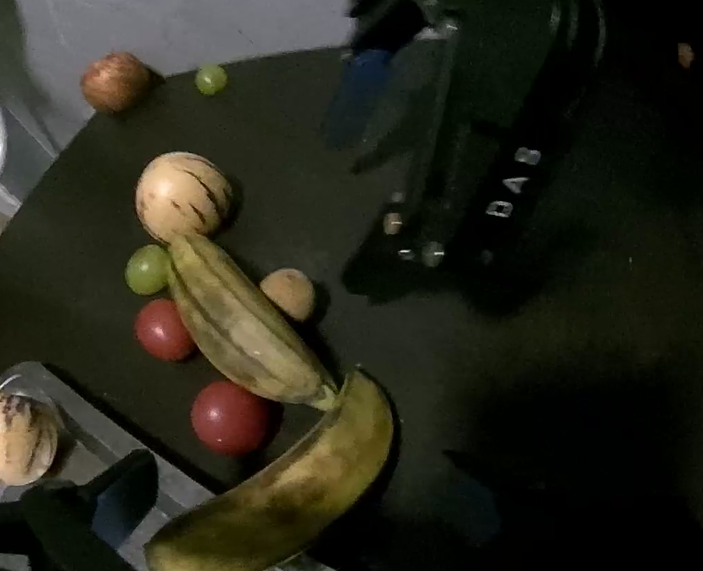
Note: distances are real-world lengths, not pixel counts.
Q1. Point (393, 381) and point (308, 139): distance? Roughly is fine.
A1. 17 cm

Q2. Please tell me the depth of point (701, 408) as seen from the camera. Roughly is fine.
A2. I'd say 15 cm.

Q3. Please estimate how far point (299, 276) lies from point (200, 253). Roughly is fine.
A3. 4 cm or so.

